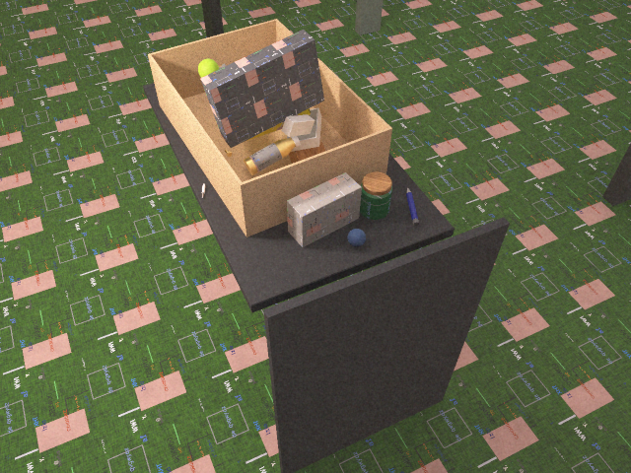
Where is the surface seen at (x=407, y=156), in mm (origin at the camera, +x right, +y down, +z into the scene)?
(416, -363, 2618)

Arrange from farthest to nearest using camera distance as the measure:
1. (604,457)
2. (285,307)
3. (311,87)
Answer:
1. (604,457)
2. (311,87)
3. (285,307)

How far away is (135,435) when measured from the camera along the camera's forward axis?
175.7cm

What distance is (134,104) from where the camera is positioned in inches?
112.52

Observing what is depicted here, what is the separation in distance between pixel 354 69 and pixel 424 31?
583 millimetres

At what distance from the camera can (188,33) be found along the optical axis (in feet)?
10.849

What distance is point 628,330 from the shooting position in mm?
2015

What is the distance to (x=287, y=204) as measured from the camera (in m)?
1.320

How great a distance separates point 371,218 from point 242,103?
409 mm

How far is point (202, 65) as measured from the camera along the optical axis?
1598mm

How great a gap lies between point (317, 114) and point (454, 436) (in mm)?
1043

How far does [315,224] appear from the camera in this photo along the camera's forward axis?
1.327 m

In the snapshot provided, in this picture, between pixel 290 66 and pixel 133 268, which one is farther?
pixel 133 268

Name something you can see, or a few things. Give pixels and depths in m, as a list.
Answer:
- block (298, 125): 1.420 m
- box (264, 88): 1.351 m

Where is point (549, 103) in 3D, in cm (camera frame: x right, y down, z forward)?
(116.7, -66.1, 288.7)

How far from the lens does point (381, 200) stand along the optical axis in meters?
1.365

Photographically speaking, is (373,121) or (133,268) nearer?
(373,121)

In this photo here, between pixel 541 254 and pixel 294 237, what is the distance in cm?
126.7
